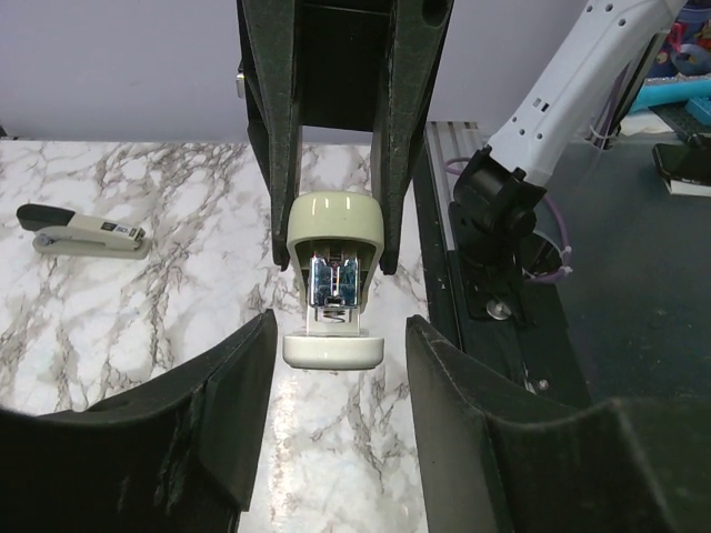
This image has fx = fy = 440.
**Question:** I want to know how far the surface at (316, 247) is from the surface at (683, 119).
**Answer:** I get 0.919 metres.

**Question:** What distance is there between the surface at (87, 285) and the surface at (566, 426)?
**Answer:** Roughly 0.603 metres in a straight line.

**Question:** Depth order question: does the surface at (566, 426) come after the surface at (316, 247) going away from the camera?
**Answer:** Nope.

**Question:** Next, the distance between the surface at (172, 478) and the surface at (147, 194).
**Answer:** I get 0.657 metres.

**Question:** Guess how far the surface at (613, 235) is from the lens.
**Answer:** The depth is 0.598 metres.

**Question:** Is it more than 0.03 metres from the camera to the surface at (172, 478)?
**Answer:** Yep.

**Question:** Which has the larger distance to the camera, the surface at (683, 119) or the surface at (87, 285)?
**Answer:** The surface at (683, 119), it's more distant.

